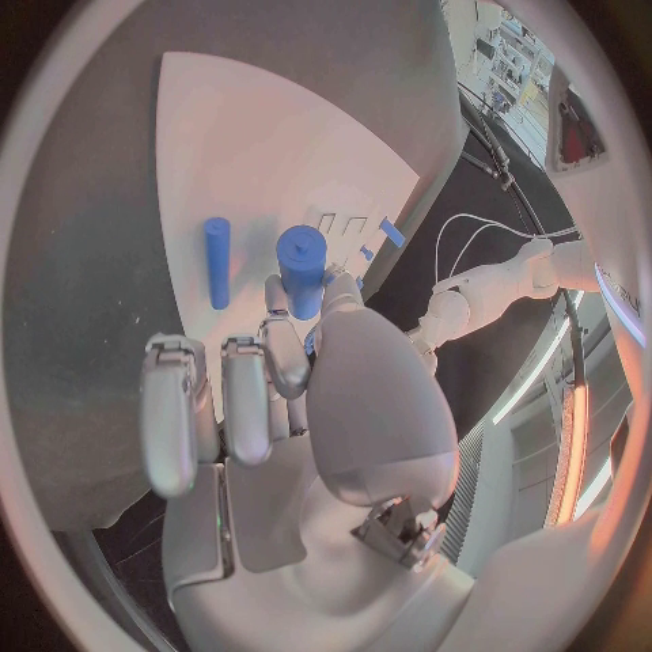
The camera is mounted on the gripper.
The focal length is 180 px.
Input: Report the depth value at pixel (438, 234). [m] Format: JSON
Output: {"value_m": 0.605}
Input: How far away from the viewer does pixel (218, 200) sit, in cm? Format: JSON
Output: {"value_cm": 8.2}
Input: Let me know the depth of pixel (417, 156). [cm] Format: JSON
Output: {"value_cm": 21.6}
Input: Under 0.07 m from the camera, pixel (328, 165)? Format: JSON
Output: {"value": false}
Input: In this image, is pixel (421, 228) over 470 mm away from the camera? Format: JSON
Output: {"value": true}
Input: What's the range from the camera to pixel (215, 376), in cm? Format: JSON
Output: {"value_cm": 19.6}
